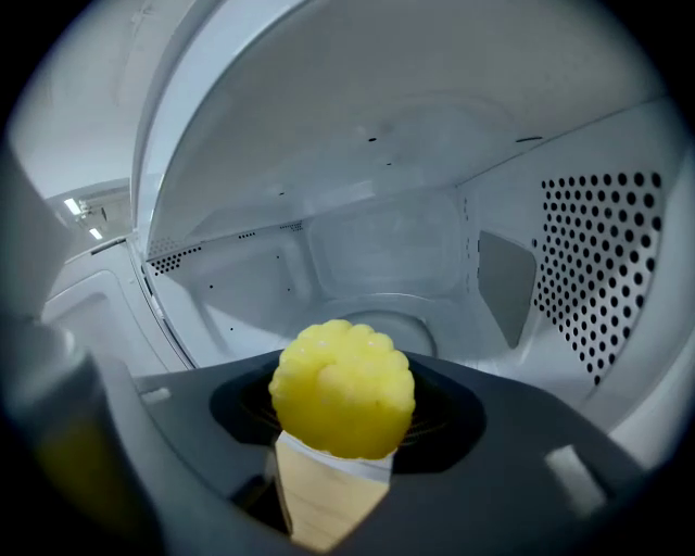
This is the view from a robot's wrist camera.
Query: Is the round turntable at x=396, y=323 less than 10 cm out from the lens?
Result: no
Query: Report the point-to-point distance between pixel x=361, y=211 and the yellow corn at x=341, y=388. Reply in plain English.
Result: The 3D distance between pixel x=361, y=211 and the yellow corn at x=341, y=388 comes to 25.9 cm.
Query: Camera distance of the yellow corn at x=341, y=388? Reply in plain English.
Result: In camera coordinates, the yellow corn at x=341, y=388 has a depth of 6.1 cm.
